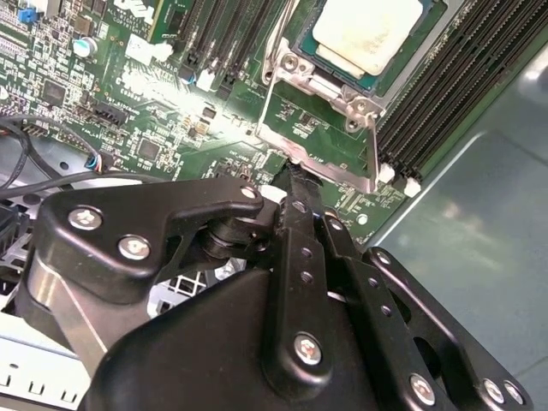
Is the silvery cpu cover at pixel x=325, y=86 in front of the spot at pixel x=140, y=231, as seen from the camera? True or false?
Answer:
False
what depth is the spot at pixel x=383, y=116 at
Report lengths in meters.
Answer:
0.197m
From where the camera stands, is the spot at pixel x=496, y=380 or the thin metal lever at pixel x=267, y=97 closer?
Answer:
The spot at pixel x=496, y=380
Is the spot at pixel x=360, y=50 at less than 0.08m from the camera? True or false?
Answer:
False
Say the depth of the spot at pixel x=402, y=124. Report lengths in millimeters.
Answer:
199mm
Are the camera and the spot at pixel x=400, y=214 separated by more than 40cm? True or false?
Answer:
False
